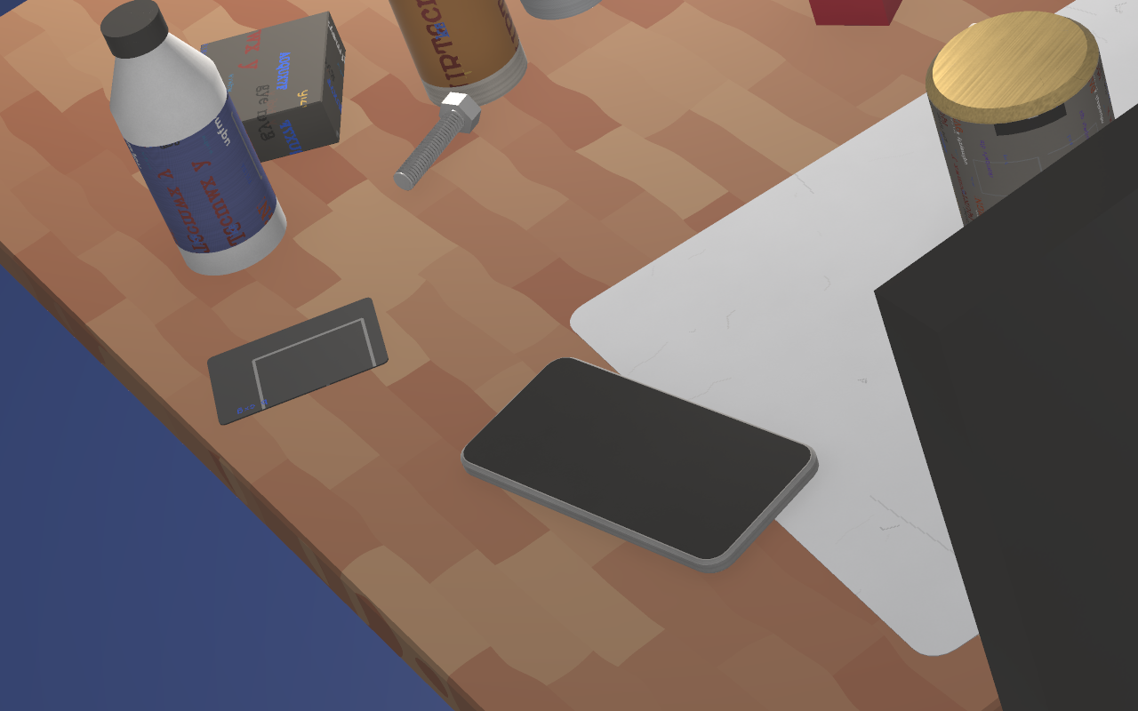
**What's the camera depth reading for the box at (284,83)? [metres] Leave out the unit.**
1.58

**What's the camera depth reading for the bolt at (439,137)? [metres] Leave out the unit.**
1.52

**What's the camera depth reading for the spot at (1074,11)? [metres] Leave out the unit.**
1.47

**What's the camera depth reading for the bottle at (189,144)? [metres] Leave out the unit.**
1.46

**What's the camera depth reading for the spot at (98,198)? [metres] Leave out the unit.**
1.60

